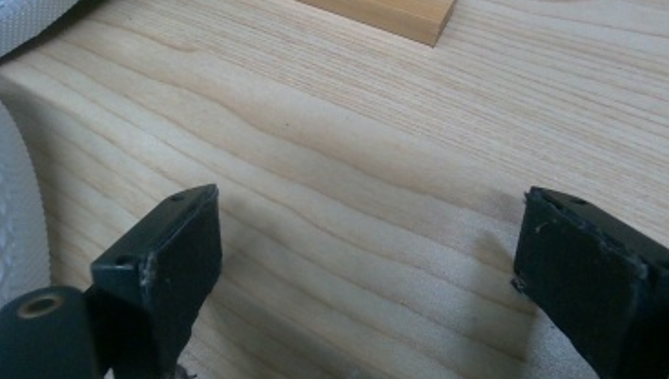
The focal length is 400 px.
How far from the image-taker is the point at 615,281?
0.064 meters

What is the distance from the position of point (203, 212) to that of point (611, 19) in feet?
0.536

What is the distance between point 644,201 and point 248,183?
0.114m

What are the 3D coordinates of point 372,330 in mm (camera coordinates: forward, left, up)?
(97, -9, -35)

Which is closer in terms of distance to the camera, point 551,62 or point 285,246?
point 285,246

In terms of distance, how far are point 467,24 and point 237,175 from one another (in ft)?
0.334

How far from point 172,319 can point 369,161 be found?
0.071 metres

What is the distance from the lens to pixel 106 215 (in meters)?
0.111

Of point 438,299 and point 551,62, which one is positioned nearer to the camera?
point 438,299

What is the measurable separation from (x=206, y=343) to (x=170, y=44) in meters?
0.106

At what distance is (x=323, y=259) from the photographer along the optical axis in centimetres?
10.5

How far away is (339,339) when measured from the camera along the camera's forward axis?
0.314 feet

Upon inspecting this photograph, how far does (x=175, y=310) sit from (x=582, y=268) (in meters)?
0.073

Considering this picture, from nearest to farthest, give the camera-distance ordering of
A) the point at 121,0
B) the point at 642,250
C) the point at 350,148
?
1. the point at 642,250
2. the point at 350,148
3. the point at 121,0

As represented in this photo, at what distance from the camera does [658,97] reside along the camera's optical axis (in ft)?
0.431

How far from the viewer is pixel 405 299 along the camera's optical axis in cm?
10.0

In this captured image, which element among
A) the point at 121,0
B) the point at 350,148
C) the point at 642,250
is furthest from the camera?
the point at 121,0

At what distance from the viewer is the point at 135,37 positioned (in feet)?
0.476

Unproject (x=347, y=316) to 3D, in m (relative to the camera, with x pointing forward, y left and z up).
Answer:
(0.098, -0.003, -0.031)

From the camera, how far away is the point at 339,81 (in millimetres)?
135

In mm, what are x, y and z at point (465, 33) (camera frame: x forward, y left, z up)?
(146, -48, 57)

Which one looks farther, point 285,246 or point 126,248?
point 285,246

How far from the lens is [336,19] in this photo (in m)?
0.150
